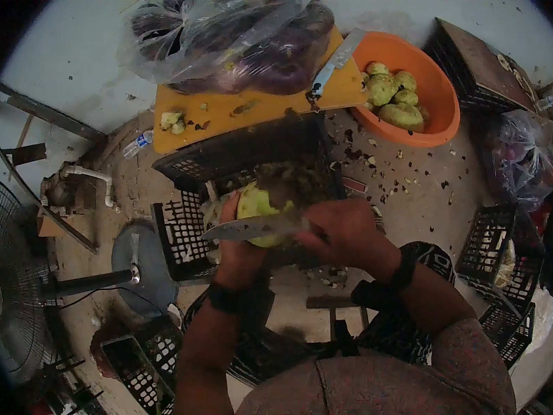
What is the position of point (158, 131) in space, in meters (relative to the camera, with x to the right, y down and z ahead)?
(-0.338, -0.220, 0.512)

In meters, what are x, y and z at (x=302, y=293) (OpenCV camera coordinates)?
(0.089, 0.303, 0.700)

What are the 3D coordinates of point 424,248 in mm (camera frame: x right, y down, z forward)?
(254, 68, 295)

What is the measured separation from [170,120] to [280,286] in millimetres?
641

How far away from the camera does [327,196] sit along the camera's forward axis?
68.0cm

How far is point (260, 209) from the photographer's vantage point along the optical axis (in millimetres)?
242

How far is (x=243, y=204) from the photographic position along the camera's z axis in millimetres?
256

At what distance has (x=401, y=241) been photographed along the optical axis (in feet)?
2.235

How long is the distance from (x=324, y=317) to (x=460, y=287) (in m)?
0.607

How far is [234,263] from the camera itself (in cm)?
28.6

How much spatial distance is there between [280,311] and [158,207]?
1.782 feet

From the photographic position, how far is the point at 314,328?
66.4cm

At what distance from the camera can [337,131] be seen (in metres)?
0.739

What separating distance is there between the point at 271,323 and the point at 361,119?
34.21 inches

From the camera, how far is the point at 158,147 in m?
0.515

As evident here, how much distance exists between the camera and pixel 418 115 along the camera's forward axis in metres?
0.571

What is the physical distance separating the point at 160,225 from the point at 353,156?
2.224 feet
